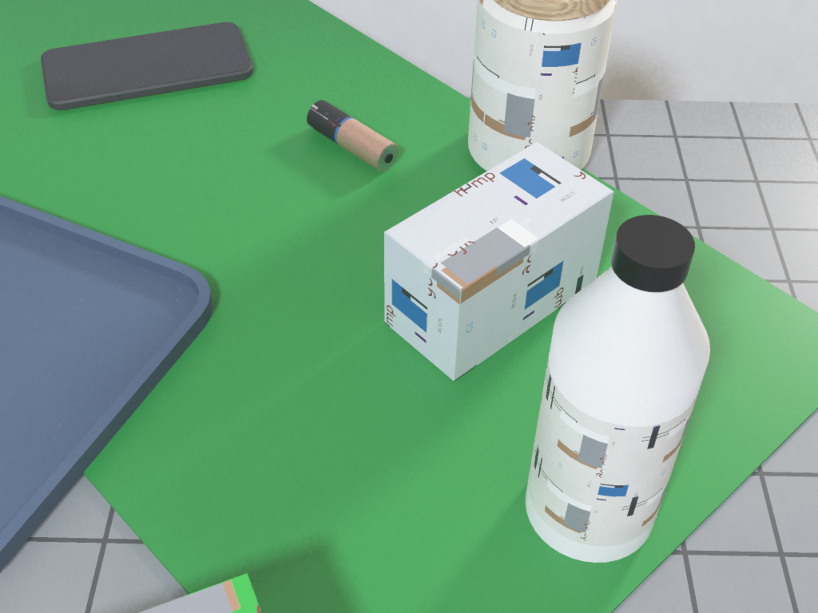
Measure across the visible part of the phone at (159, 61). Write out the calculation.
True span ~ 15.0 cm
Edges: (44, 81), (246, 47)
Apparent span = sqrt((246 - 44)**2 + (81 - 47)**2) = 205 px
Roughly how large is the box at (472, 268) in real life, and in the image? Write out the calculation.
True span ~ 14.4 cm
Edges: (390, 327), (597, 181)
Apparent span = sqrt((597 - 390)**2 + (327 - 181)**2) = 253 px
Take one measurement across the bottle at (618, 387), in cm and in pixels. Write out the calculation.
True span ~ 6.3 cm
Edges: (547, 364), (691, 411)
Apparent span = sqrt((691 - 547)**2 + (411 - 364)**2) = 151 px
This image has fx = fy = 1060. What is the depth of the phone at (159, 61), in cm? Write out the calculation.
Depth = focal length * true span / apparent span = 1060 * 15.0 / 205 = 77.6 cm
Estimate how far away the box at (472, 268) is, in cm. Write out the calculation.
Depth = focal length * true span / apparent span = 1060 * 14.4 / 253 = 60.3 cm
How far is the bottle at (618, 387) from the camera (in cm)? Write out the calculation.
Depth = focal length * true span / apparent span = 1060 * 6.3 / 151 = 44.2 cm
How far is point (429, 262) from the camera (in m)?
0.555
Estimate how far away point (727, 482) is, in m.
0.551
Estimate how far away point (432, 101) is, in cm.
77.6
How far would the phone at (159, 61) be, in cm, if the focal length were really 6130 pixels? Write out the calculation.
Depth = focal length * true span / apparent span = 6130 * 15.0 / 205 = 448.5 cm
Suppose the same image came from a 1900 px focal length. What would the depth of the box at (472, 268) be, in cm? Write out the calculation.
Depth = focal length * true span / apparent span = 1900 * 14.4 / 253 = 108.1 cm
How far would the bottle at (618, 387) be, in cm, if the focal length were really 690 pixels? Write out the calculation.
Depth = focal length * true span / apparent span = 690 * 6.3 / 151 = 28.8 cm
